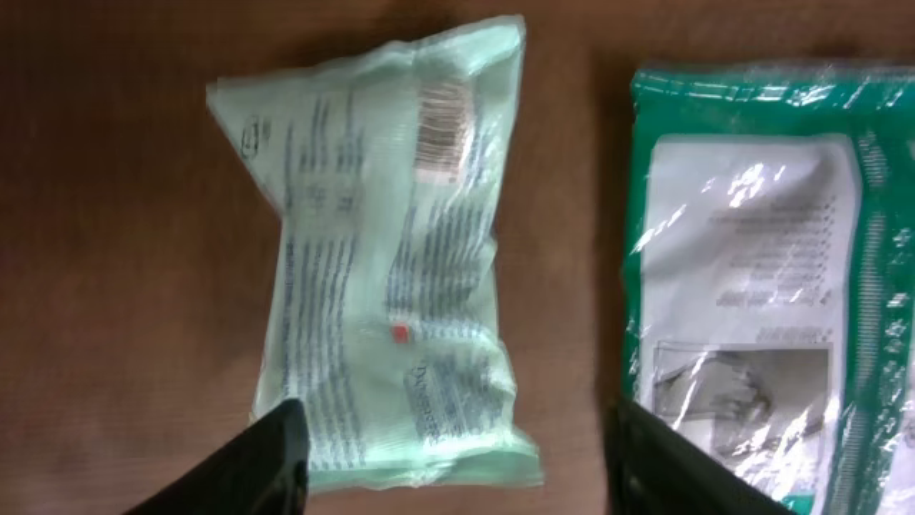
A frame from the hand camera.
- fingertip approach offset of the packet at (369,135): 3.8cm.
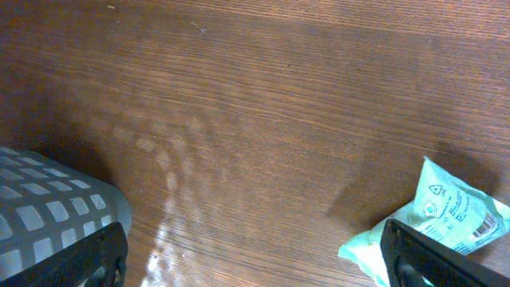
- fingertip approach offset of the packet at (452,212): 8.7cm.
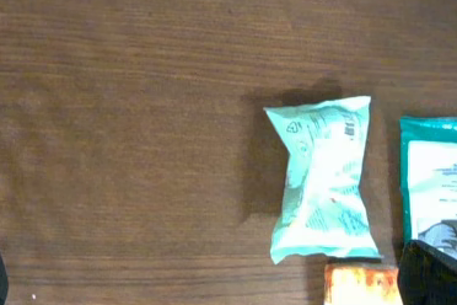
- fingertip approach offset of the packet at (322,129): 19.2cm.
